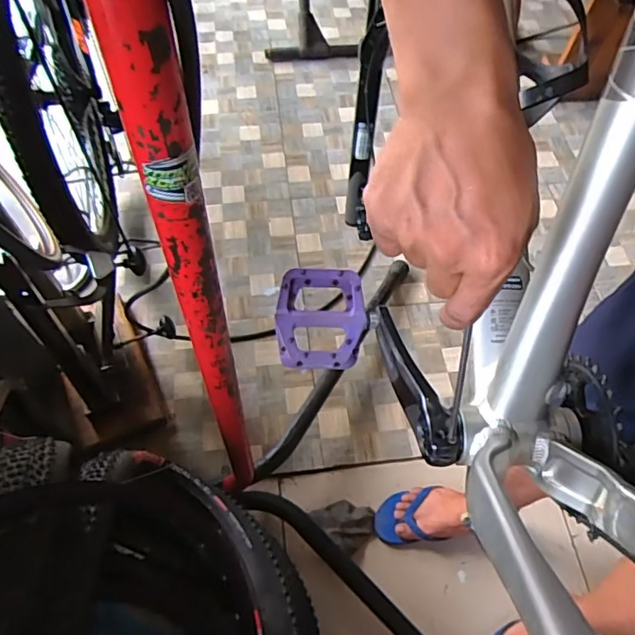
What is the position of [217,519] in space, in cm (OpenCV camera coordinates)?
(-16.2, 32.8, 84.5)

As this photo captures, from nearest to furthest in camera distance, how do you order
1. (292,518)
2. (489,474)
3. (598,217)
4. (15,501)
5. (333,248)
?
(598,217)
(489,474)
(15,501)
(292,518)
(333,248)

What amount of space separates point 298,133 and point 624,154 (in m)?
1.522

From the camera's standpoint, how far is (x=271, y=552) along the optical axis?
0.808 m

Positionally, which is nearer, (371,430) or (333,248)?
(371,430)

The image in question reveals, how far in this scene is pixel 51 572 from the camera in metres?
0.507

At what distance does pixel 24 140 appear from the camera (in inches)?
33.50

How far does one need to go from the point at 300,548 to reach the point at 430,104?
0.986 metres

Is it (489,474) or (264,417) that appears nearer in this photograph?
(489,474)

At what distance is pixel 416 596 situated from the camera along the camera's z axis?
102.4 centimetres

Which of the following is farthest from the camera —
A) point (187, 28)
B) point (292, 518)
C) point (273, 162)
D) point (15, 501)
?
point (273, 162)

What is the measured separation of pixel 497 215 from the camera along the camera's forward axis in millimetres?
270

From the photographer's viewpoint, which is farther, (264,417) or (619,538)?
(264,417)

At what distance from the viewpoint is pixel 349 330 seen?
563 millimetres

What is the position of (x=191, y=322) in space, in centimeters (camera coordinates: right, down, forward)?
(-11.3, 0.5, 46.9)

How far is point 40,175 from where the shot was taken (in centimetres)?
90.4

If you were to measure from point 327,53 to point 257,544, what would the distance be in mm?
1744

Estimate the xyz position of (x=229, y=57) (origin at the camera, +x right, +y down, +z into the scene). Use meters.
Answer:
(-0.328, -0.971, 1.949)

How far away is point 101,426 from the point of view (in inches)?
44.33

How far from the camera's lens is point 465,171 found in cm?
26.8

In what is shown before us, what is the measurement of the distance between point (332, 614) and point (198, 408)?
51.6 cm

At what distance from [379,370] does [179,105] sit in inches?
41.00

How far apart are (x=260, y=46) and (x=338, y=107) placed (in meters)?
0.515
